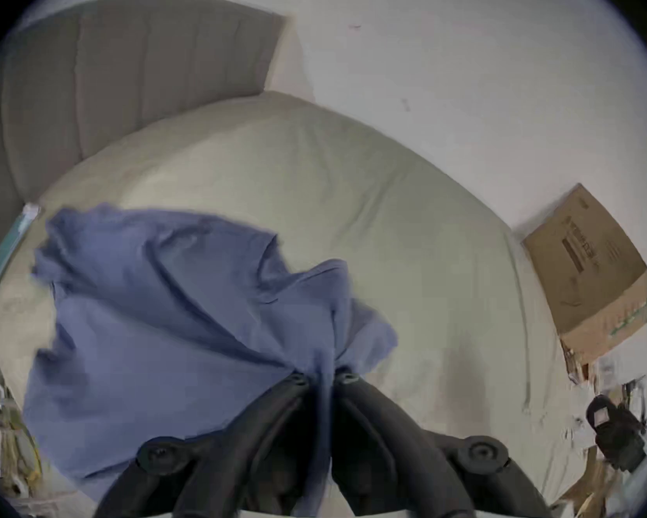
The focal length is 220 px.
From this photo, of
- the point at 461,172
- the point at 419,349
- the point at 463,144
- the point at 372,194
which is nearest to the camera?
the point at 419,349

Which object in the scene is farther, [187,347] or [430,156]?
[430,156]

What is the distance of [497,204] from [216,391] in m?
1.227

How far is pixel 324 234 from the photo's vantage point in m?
0.308

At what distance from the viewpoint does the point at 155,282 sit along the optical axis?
6.84 inches

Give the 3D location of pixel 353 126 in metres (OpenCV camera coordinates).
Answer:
(0.110, -0.500, 0.735)

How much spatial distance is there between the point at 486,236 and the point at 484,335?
0.426 meters

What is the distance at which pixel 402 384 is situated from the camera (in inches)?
8.28

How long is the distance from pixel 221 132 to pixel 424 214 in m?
0.491

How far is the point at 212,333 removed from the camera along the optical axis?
0.176 meters

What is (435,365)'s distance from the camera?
0.239 meters

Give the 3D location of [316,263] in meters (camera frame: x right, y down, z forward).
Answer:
(-0.008, 0.006, 0.271)

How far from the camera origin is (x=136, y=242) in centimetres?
18.3

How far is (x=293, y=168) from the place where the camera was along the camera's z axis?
390 mm

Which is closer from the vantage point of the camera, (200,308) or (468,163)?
(200,308)

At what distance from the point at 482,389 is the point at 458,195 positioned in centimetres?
69.4

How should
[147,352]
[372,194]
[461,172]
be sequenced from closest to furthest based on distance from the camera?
[147,352], [372,194], [461,172]

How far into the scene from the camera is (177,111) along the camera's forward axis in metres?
0.430

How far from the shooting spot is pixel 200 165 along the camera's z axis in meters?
0.315

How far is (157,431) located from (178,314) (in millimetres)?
110

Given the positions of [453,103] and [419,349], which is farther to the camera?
[453,103]

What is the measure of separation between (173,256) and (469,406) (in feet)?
1.338

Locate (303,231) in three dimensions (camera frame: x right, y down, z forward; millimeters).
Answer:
(-27, -37, 297)
